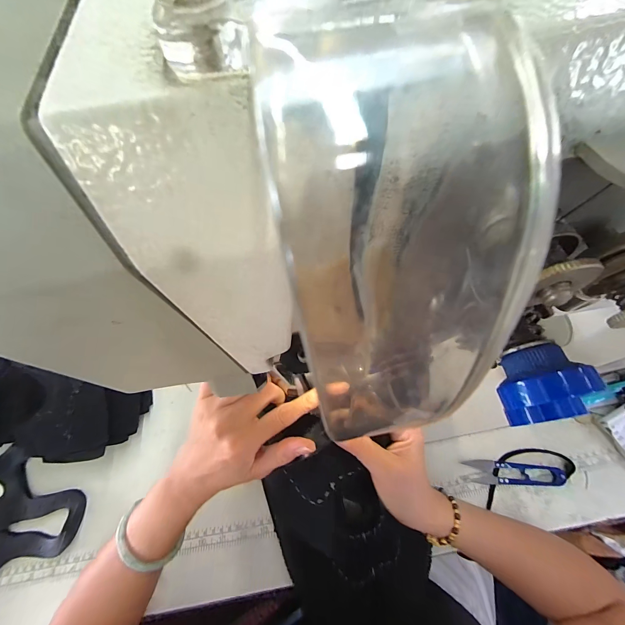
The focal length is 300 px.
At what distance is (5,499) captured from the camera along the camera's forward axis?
416 millimetres

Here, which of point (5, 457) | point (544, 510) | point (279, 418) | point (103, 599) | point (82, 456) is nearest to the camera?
point (279, 418)

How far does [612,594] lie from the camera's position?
0.264 meters

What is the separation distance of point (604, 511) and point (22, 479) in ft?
2.501

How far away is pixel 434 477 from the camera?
385 mm

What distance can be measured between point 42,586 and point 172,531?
0.868ft

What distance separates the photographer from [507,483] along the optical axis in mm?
371

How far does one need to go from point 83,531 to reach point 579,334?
0.633m

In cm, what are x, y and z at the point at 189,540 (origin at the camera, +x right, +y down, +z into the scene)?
(-15.2, 28.2, 37.5)

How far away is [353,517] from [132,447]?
0.333 m

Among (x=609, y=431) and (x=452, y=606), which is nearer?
(x=609, y=431)

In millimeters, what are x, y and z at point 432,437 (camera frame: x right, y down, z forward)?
(162, 167, 398)

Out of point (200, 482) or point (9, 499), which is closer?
point (200, 482)

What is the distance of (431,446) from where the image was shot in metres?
0.397

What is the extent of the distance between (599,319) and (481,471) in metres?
0.232

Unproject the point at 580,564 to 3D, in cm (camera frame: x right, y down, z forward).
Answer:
(25.2, 23.5, 27.5)

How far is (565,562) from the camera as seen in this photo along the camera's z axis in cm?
27.0

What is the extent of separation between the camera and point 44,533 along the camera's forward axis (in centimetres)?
39.2

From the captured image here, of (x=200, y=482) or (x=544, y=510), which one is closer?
(x=200, y=482)

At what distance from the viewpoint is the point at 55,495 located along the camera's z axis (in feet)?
1.361

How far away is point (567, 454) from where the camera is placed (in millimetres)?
388

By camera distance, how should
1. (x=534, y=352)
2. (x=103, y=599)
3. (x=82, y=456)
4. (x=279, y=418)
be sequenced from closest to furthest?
(x=534, y=352), (x=279, y=418), (x=103, y=599), (x=82, y=456)

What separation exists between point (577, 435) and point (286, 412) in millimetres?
416
